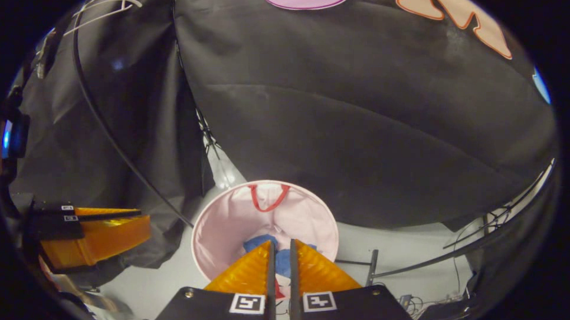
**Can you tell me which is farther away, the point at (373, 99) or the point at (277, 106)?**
The point at (277, 106)

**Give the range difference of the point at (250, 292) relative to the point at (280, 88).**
-38.1 cm

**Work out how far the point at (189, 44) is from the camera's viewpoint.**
44.7 cm

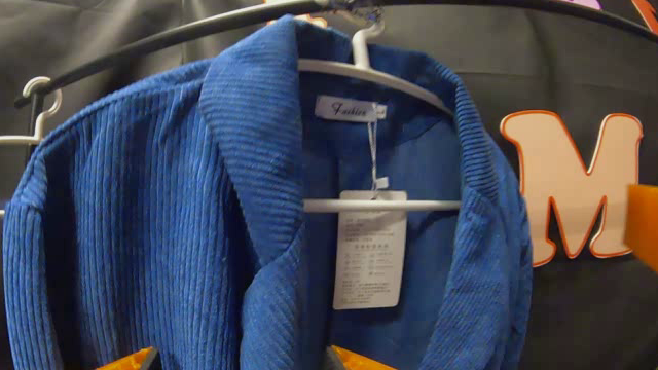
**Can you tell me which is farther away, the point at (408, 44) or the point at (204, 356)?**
The point at (408, 44)

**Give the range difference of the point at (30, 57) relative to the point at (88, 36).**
-12.2 cm

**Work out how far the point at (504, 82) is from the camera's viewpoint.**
49.3 cm

